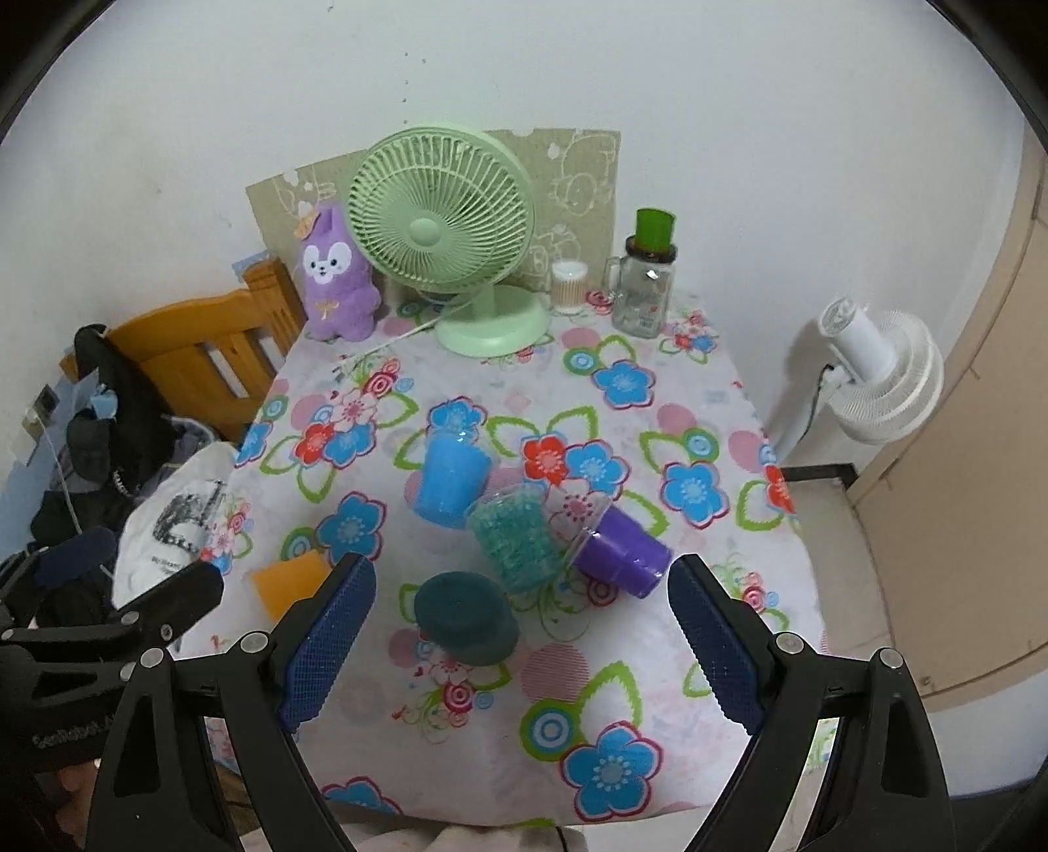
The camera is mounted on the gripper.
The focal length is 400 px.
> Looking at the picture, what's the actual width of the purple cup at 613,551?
About 0.055 m.
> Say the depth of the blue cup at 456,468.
About 0.374 m.
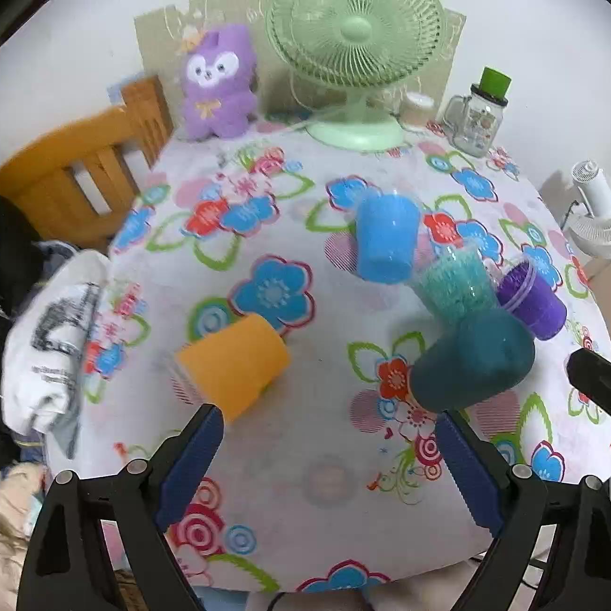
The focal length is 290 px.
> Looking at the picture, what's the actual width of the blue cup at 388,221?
About 0.059 m.
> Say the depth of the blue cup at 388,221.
About 0.254 m.
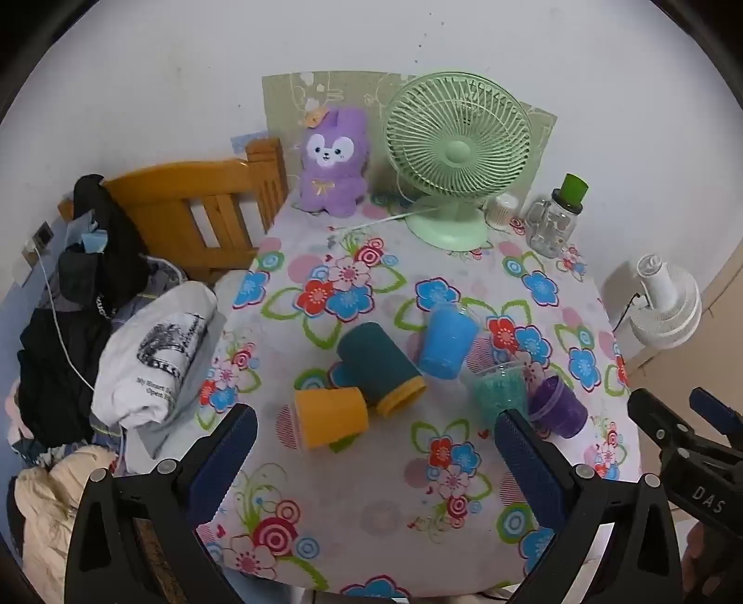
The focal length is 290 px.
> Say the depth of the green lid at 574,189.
About 0.397 m.
